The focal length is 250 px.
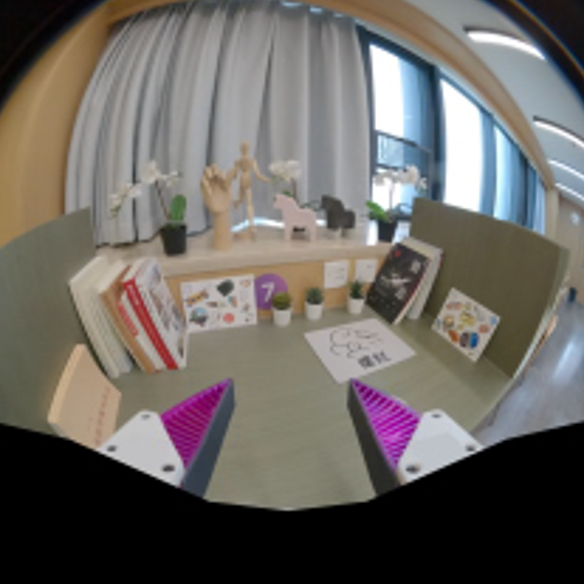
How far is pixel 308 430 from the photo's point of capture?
0.410 m

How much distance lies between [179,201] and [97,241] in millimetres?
488

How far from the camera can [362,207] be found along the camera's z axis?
3.799 ft

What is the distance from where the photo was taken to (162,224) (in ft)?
2.984

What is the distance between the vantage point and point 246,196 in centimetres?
75.3

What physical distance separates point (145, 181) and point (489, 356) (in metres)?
1.082

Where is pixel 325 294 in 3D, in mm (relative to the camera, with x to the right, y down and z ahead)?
(111, 9, 808)

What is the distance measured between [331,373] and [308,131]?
95.0 centimetres

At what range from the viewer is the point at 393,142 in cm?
125.7

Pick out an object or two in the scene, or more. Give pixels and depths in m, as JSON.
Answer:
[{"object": "grey-green tabletop", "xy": [289, 362], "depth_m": 0.584}]

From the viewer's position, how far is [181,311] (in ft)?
2.159

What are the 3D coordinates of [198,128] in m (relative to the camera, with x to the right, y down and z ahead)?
(-0.348, -0.613, 0.727)

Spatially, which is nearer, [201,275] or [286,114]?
[201,275]

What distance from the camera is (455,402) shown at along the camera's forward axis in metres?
0.431

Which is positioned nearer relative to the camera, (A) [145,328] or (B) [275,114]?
(A) [145,328]

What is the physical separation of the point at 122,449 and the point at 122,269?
1.863ft

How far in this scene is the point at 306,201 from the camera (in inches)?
39.90

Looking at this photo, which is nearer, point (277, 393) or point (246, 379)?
point (277, 393)
